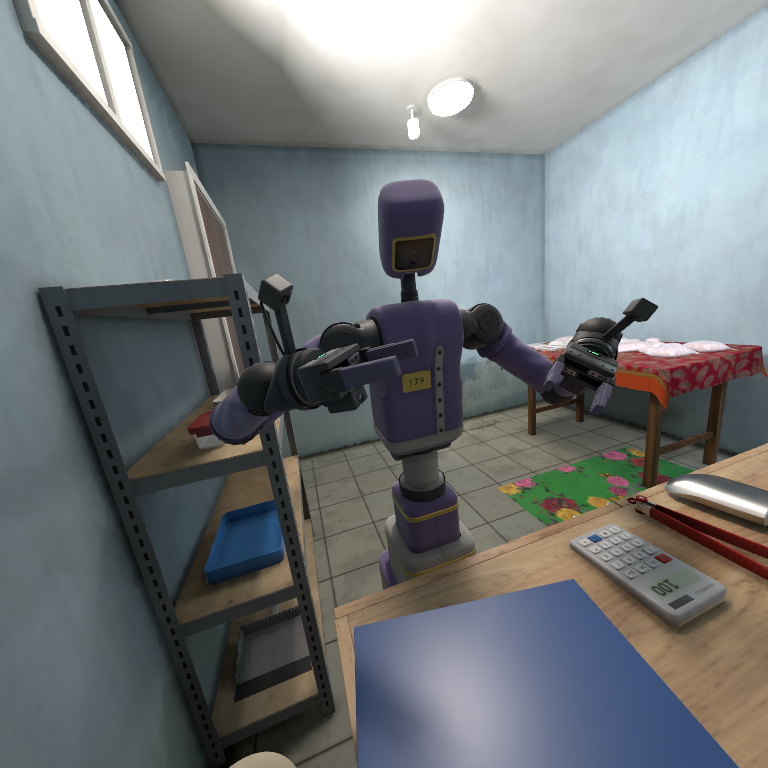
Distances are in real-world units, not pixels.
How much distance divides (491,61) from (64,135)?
218.9 cm

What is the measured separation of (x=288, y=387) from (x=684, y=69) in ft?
11.066

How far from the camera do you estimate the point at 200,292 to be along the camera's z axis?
2.126 ft

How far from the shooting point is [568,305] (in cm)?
308.2

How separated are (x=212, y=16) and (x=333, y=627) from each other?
270.3cm

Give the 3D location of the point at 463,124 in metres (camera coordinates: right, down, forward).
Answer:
(0.627, -2.047, 2.358)

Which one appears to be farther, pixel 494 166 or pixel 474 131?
pixel 494 166

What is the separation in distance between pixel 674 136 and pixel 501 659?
3.281m

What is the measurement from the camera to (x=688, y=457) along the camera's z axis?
2.098 m

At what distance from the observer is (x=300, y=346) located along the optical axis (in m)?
2.664

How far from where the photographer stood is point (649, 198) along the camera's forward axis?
2272 millimetres

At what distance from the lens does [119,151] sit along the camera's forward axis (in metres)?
1.021

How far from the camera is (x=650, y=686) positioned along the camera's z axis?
240 millimetres

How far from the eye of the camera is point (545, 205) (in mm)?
3129

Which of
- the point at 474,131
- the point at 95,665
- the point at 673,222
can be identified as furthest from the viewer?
the point at 474,131

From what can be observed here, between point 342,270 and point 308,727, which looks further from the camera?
point 342,270

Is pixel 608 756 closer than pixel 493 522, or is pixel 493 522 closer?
pixel 608 756

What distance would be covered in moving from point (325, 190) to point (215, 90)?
2.980 feet

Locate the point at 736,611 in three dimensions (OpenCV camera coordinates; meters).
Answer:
(0.432, 0.279, 0.366)

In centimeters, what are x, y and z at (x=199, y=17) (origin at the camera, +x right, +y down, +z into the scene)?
(-82.2, -163.2, 133.1)

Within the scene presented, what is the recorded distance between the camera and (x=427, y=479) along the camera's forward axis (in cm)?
72.9

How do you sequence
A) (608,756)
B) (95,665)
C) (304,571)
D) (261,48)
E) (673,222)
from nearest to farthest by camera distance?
1. (608,756)
2. (95,665)
3. (304,571)
4. (261,48)
5. (673,222)

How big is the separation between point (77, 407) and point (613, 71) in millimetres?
3311
